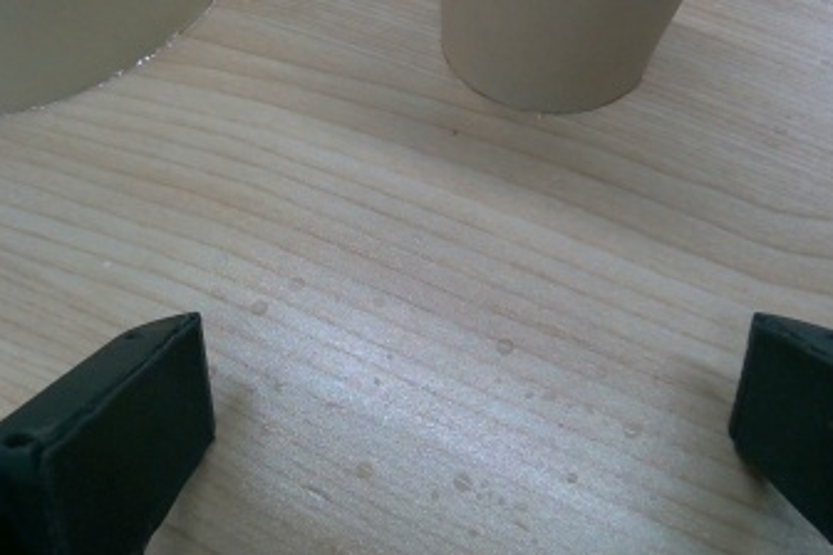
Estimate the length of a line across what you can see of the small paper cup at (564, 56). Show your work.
Physical span ≈ 4.9 cm
Edges: (445, 56), (650, 56)
Apparent span = 650 − 445 = 205 px
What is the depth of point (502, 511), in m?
0.09
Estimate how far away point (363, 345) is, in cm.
10.5
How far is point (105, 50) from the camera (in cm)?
13.5
